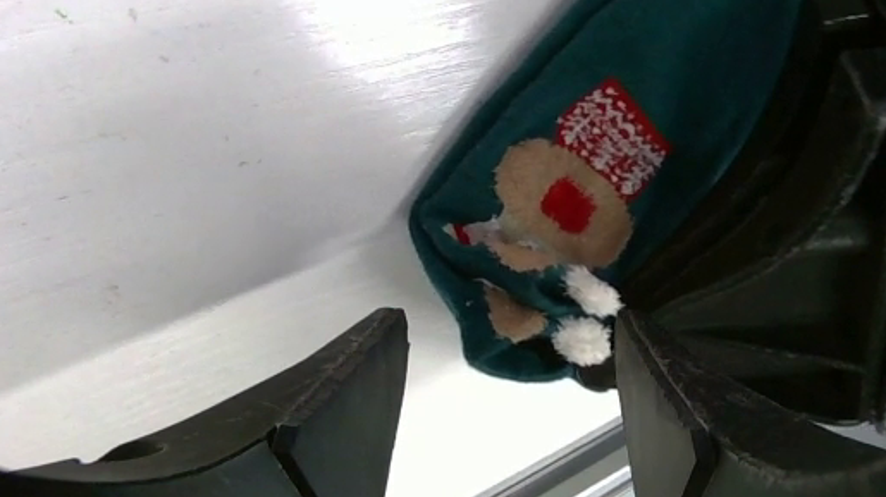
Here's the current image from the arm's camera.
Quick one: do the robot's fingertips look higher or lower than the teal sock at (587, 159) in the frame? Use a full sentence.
The robot's fingertips are lower in the frame.

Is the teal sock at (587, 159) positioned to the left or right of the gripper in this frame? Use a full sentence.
The teal sock at (587, 159) is positioned to the gripper's right.

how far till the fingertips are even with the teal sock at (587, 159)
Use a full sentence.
The gripper's remaining advance to be level with the teal sock at (587, 159) is 5.3cm.

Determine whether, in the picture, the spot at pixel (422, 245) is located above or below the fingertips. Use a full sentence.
The spot at pixel (422, 245) appears above the fingertips in the picture.

